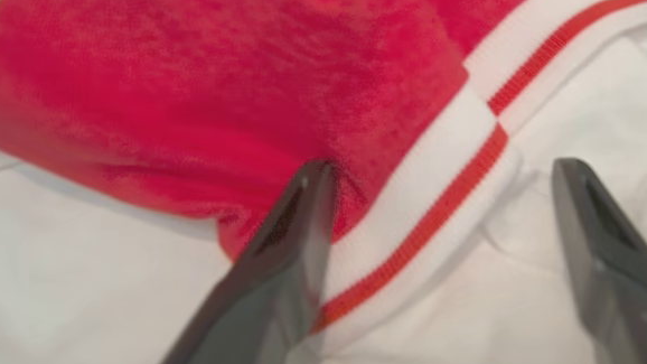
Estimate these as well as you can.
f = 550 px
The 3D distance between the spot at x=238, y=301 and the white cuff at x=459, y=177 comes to 3.9 cm.
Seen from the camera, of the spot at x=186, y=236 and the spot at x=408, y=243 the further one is the spot at x=186, y=236.
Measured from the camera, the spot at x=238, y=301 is 8.0 cm away.
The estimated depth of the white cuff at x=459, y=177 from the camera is 9.2 cm.
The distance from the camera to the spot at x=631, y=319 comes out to 6.7 cm.
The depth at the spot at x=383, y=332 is 9.3 cm.
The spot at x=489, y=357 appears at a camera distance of 8.5 cm.
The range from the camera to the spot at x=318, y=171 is 9.8 cm.
